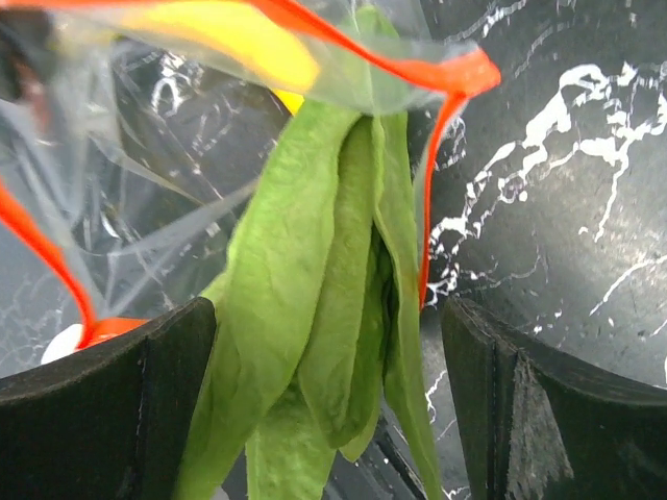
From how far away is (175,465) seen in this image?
0.115 meters

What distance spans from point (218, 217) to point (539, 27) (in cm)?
22.9

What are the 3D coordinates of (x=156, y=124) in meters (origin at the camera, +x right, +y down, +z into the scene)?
(-0.130, -0.092, 0.338)

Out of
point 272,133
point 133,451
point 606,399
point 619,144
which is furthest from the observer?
point 272,133

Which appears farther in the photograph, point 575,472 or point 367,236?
point 367,236

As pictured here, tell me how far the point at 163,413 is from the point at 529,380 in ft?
0.267

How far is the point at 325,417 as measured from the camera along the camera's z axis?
15.3 centimetres

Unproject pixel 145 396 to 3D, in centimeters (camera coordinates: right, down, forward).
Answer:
(-4.0, 3.1, 9.8)

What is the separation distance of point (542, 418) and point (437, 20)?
0.812 ft

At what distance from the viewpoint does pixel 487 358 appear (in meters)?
0.101

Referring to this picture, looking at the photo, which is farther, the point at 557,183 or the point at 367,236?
the point at 557,183

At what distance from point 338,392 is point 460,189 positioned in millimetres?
150

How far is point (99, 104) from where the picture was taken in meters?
0.356

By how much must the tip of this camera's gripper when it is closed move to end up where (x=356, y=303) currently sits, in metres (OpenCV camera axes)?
(0.010, 0.000, 0.008)

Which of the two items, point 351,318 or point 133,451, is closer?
point 133,451

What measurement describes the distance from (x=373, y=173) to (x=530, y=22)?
151mm

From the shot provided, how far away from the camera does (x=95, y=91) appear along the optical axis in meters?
0.357

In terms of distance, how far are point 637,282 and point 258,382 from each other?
19.9cm

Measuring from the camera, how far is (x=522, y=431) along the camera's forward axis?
0.083 metres

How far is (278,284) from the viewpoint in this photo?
0.479 feet

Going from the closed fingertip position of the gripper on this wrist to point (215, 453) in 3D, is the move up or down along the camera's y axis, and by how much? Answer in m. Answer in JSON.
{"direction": "down", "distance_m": 0.041}

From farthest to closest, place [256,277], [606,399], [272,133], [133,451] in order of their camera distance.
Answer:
[272,133] → [256,277] → [133,451] → [606,399]

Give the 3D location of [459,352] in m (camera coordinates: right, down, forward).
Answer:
(0.035, 0.029, 0.126)

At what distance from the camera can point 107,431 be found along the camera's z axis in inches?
3.24

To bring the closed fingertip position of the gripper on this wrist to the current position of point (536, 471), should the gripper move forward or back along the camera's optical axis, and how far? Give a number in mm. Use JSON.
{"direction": "back", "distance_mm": 72}

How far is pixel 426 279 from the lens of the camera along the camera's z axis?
265mm

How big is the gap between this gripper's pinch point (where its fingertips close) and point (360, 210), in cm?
3.8
